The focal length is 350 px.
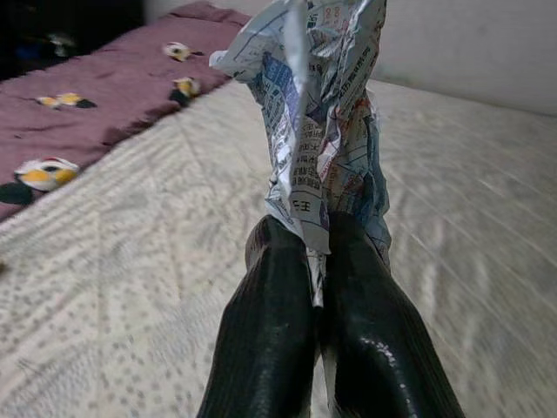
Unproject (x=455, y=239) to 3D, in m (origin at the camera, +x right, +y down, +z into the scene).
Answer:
(0.301, 0.057, 0.593)

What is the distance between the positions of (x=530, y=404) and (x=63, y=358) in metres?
0.51

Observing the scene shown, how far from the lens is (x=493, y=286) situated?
1.689 ft

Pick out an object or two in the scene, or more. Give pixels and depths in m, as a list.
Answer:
- paper [324, 114]: 0.080 m

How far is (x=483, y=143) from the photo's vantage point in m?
0.90

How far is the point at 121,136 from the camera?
76.9 centimetres

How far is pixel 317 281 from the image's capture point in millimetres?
66

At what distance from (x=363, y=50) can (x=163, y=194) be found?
0.59 meters

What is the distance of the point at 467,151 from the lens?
33.79 inches

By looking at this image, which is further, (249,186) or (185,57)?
(185,57)

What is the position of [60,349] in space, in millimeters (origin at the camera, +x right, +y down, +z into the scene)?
(-238, 158, 390)

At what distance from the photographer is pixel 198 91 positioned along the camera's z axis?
993 mm

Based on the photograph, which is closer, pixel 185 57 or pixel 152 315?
pixel 152 315

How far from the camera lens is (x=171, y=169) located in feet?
2.29

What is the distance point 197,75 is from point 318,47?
1.05 m

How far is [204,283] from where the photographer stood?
47.6 centimetres

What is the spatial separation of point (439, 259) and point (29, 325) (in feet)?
1.85
